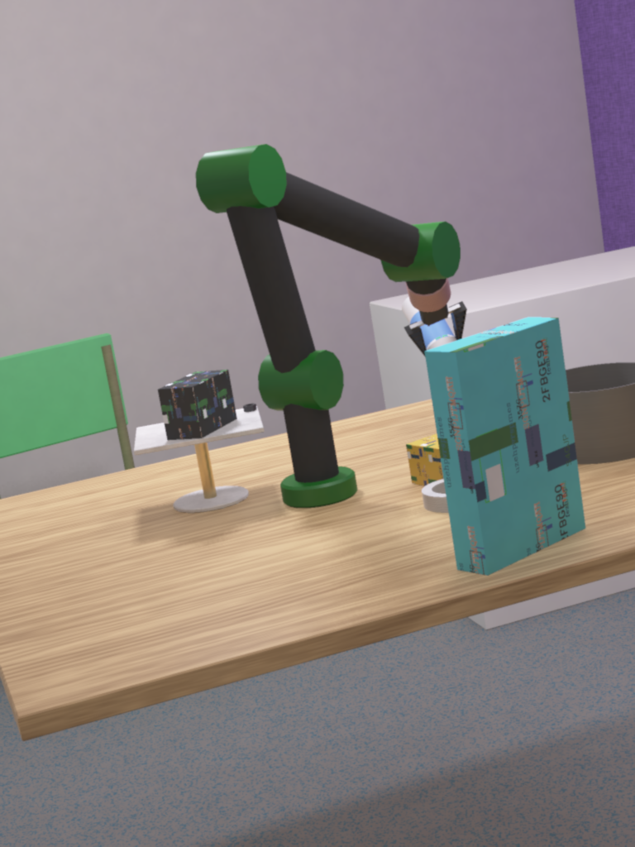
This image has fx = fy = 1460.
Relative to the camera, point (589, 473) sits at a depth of 2.2 m.
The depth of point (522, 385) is 1.8 m.
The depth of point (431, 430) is 2.6 m.
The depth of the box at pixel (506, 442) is 1.8 m.
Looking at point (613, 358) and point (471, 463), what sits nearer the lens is point (471, 463).
